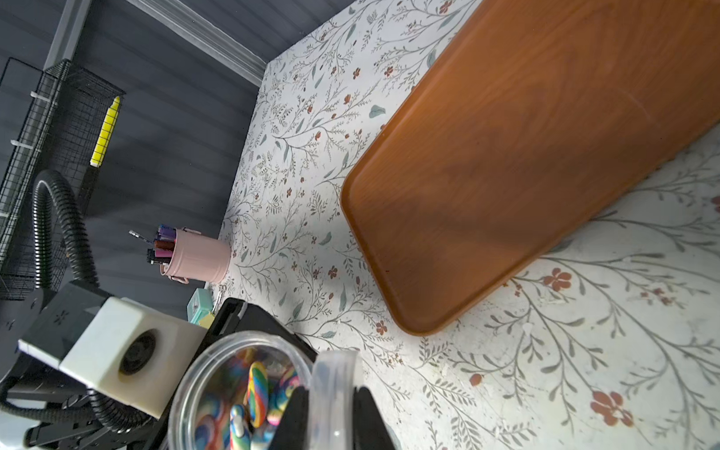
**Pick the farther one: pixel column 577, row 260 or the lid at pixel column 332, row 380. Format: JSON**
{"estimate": "pixel column 577, row 260"}

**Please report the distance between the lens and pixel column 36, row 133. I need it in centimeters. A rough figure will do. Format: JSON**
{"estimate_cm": 51}

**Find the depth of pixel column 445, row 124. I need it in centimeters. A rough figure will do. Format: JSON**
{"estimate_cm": 32}

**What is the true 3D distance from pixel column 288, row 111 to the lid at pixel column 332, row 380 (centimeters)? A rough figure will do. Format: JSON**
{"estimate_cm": 60}

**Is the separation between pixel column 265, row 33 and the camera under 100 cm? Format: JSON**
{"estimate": true}

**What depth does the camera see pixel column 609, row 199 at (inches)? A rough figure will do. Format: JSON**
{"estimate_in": 8}

